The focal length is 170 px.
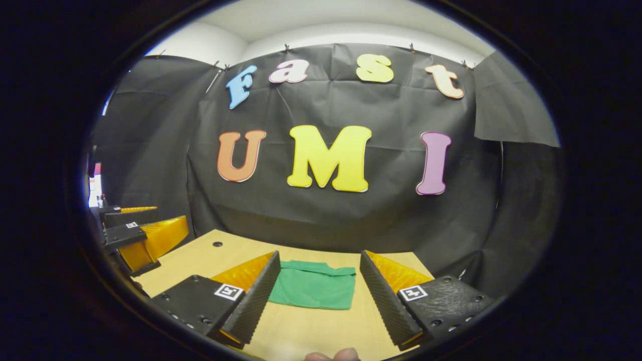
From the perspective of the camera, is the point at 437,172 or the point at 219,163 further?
the point at 219,163

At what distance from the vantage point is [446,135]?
569 millimetres

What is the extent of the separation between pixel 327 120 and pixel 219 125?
25.62 inches

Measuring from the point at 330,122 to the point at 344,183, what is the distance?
0.316m

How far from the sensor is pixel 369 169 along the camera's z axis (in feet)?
2.156

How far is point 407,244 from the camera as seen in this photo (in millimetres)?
682

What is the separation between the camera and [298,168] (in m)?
0.698

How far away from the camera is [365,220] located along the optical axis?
677 mm

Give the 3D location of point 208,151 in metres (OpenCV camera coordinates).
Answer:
(-0.677, -0.228, 0.752)

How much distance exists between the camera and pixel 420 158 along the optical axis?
0.608 meters

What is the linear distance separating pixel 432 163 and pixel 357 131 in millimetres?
384

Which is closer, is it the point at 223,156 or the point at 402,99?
the point at 402,99

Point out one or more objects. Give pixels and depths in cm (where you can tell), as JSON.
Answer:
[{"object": "table", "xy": [301, 326]}, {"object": "shirt", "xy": [313, 289], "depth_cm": 44.0}]

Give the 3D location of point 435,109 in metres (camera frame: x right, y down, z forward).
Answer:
(0.588, -0.448, 0.581)

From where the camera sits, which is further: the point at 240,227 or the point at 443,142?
the point at 240,227

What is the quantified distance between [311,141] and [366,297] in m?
0.743

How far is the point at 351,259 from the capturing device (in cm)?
65.9

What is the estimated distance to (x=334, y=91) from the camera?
0.666 m
